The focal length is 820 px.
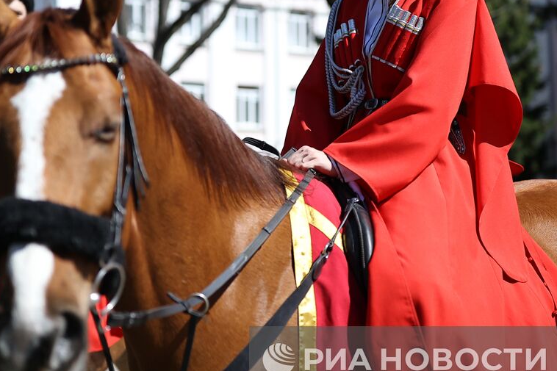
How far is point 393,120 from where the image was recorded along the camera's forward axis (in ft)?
8.33

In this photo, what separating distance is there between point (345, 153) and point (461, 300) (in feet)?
1.88

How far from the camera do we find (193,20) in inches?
1495

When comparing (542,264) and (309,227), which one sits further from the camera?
(542,264)

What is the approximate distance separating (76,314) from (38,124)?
1.34 ft

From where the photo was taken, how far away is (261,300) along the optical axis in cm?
232

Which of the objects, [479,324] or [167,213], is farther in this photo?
[479,324]

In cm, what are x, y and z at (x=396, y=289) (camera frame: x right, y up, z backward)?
(34, -30, -240)

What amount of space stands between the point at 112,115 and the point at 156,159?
0.26m

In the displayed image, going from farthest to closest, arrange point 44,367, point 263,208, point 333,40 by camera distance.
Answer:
point 333,40 → point 263,208 → point 44,367

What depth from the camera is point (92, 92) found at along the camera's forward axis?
1825mm

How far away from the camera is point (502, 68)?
2802 mm

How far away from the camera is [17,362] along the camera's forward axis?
1624 millimetres

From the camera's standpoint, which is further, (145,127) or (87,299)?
(145,127)

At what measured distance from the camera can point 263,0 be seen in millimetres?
39431

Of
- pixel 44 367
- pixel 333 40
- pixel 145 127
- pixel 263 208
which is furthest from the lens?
pixel 333 40

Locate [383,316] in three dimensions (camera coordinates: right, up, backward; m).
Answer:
(0.30, -0.37, -2.39)

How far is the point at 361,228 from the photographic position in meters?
2.48

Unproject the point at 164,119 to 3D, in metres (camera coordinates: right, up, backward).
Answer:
(-0.30, 0.17, -2.13)

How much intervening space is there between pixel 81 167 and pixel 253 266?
28.0 inches

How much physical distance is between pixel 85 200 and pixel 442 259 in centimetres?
120

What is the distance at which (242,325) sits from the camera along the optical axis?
2.26 metres

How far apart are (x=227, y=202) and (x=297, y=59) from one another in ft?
133
